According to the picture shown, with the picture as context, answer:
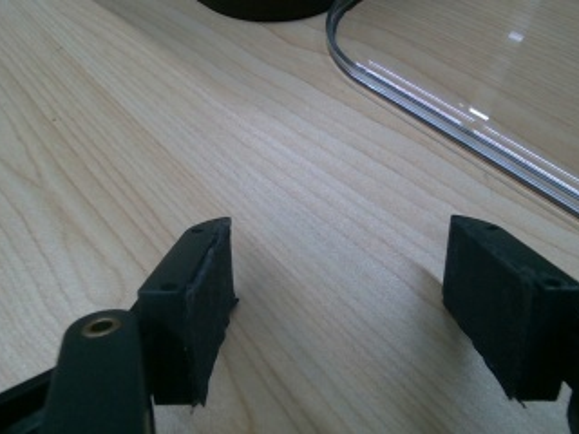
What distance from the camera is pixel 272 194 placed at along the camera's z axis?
12.5 centimetres

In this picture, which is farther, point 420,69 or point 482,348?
point 420,69

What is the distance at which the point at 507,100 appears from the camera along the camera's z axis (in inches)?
5.57

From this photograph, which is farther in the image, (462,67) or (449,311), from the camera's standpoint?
(462,67)

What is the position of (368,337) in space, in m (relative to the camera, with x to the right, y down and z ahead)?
(0.020, 0.031, 0.101)

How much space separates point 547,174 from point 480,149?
2.2cm

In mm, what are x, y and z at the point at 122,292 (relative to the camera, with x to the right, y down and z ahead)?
(-46, 21, 109)

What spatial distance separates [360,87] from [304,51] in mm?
31

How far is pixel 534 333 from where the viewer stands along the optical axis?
0.06m

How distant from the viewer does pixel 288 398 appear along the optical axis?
3.70 inches

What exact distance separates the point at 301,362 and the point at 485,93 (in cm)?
11.8

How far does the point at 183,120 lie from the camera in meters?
0.14

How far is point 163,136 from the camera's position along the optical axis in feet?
0.46

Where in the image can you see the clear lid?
(502,154)

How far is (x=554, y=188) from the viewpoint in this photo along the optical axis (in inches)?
4.76

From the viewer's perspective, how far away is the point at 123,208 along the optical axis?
0.406ft

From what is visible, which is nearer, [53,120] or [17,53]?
[53,120]
